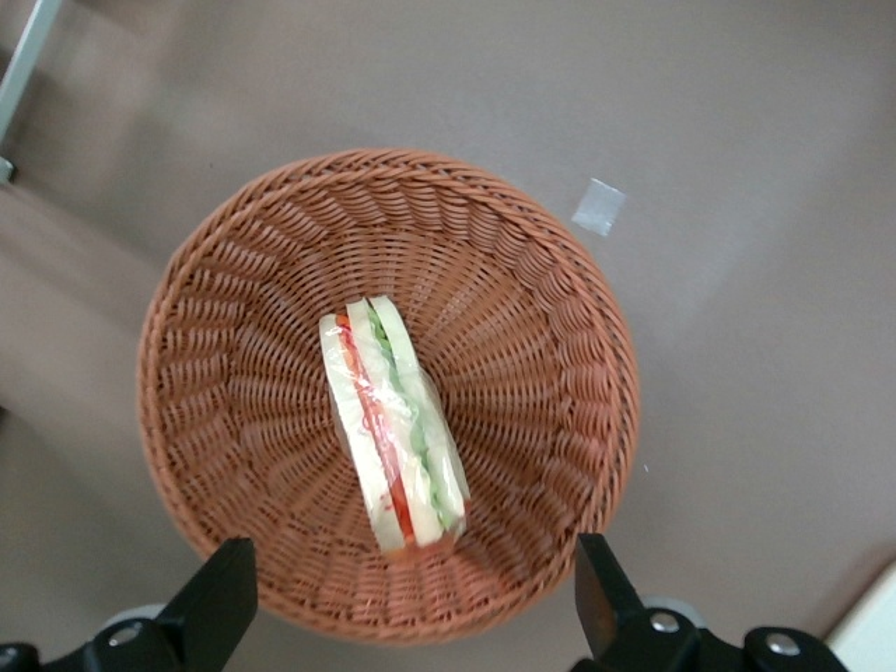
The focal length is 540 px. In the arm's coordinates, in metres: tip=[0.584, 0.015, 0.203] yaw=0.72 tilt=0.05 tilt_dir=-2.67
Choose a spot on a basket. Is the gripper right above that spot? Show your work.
Basket: at (518, 329)
Where the gripper would land: (440, 406)
Error right in the image: about 0.046 m
Error up in the image: about 0.031 m
Image right, in the arm's axes = (cos(yaw), sin(yaw)) = (cos(0.72), sin(0.72)) = (0.752, 0.659)
Image up, in the arm's axes = (-sin(yaw), cos(yaw)) = (-0.659, 0.752)
Move = error right * image right + error up * image up = 0.046 * (0.752, 0.659) + 0.031 * (-0.659, 0.752) = (0.014, 0.054) m
Goal = tip + move = (0.584, 0.015) + (0.014, 0.054) = (0.598, 0.069) m
Distance to move = sqrt(0.014^2 + 0.054^2) = 0.056 m
Lined up (within 0.02 m)? 0.056 >= 0.02, so no
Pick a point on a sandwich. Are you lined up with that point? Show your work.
Sandwich: at (402, 448)
Where the gripper would land: (440, 406)
Error right in the image: about -0.018 m
Error up in the image: about -0.016 m
Image right, in the arm's axes = (cos(yaw), sin(yaw)) = (cos(0.72), sin(0.72)) = (0.752, 0.659)
Image up, in the arm's axes = (-sin(yaw), cos(yaw)) = (-0.659, 0.752)
Move = error right * image right + error up * image up = -0.018 * (0.752, 0.659) + (-0.016) * (-0.659, 0.752) = (-0.003, -0.024) m
Goal = tip + move = (0.584, 0.015) + (-0.003, -0.024) = (0.581, -0.009) m
Distance to move = sqrt((-0.003)^2 + (-0.024)^2) = 0.024 m
Lined up (within 0.02 m)? 0.024 >= 0.02, so no
